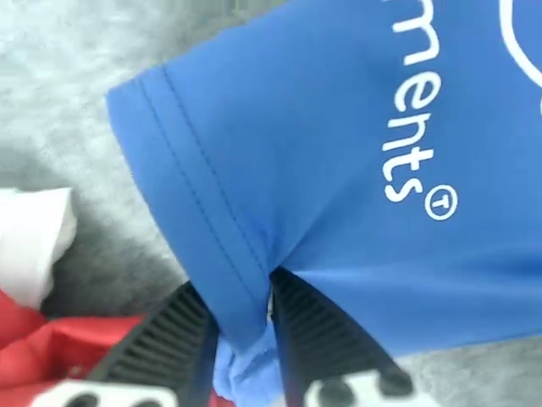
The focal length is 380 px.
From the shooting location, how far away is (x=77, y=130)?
0.150 meters

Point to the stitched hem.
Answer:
(190,182)

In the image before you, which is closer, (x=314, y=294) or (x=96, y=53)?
(x=314, y=294)

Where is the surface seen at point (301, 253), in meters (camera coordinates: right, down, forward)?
(0.012, 0.018, 0.142)

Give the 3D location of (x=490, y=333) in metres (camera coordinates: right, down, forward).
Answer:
(0.090, 0.053, 0.156)

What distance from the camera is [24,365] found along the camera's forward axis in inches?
4.75

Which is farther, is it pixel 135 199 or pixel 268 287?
pixel 135 199

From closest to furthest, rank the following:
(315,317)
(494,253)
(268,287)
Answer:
1. (315,317)
2. (268,287)
3. (494,253)

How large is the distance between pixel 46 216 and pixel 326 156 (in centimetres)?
10.8

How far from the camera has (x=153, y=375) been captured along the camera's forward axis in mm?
82

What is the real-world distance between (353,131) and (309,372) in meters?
0.079

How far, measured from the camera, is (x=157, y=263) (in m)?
0.168

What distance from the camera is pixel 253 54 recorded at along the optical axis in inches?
4.64

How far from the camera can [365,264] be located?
0.146m

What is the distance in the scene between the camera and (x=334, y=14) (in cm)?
11.7

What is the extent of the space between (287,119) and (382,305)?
8.1 cm

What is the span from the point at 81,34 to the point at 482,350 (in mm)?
214

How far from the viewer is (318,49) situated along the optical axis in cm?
11.9
